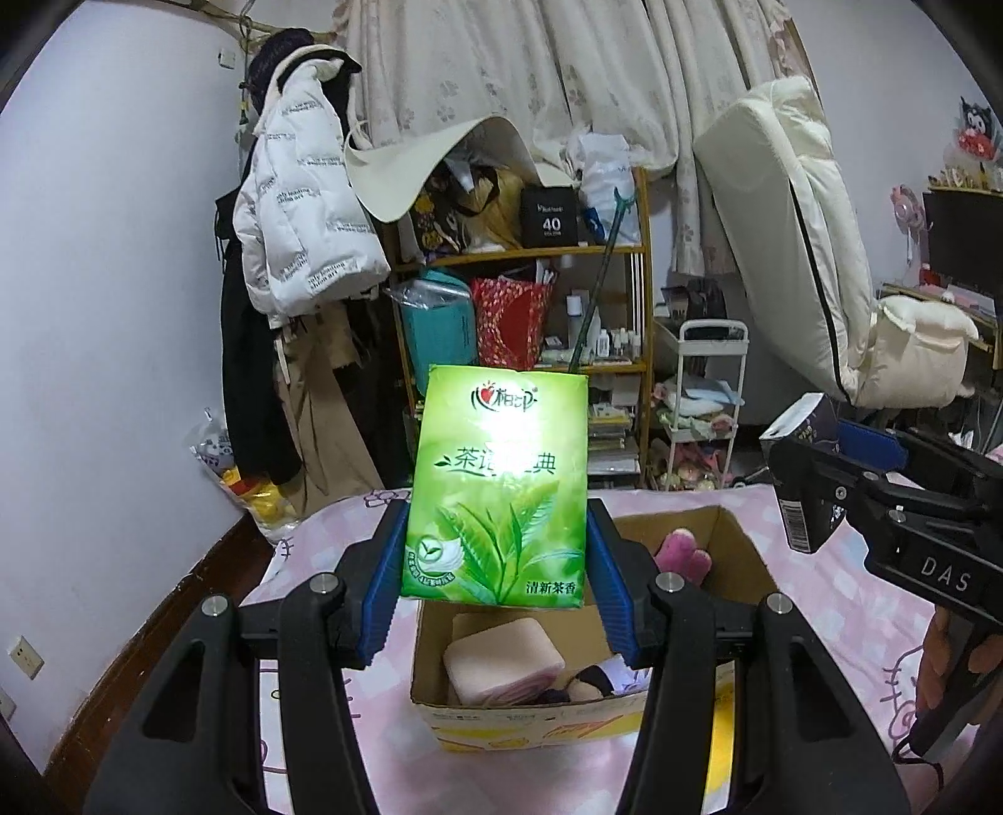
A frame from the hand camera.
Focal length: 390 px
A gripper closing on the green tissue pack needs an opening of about 2 in.
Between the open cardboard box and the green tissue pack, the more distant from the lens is the open cardboard box.
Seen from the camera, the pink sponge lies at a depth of 9 in.
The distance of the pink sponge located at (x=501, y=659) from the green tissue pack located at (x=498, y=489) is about 8 in.
